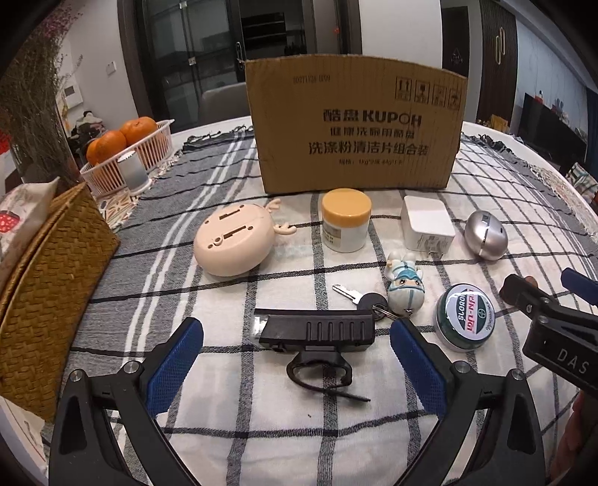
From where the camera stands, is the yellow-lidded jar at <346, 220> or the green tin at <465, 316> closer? the green tin
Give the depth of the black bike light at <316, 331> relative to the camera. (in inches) 4.6 inches
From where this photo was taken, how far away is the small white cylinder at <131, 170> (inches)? 11.6 inches
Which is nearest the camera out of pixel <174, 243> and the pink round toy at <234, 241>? the pink round toy at <234, 241>
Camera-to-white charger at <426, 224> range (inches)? 6.8 inches
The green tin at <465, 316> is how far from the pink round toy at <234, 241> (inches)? 6.7 inches
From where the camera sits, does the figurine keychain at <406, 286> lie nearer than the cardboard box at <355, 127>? yes
